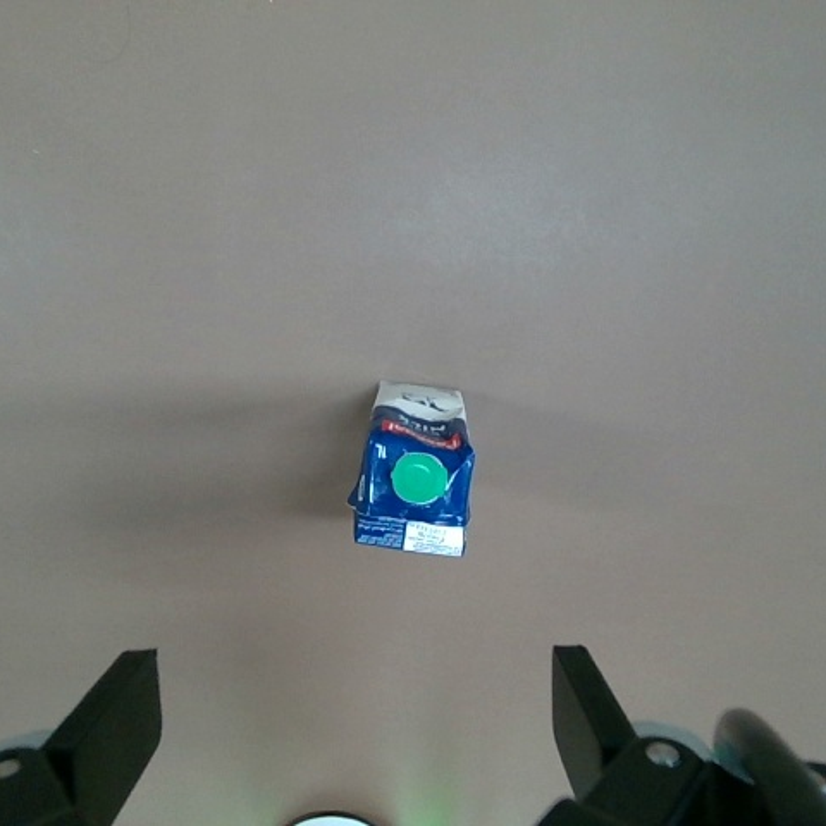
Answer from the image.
[INFO] fingertip advance needed to reach the milk: 25.0 cm.
[INFO] side offset from the fingertips to the milk: Right 2.3 cm.
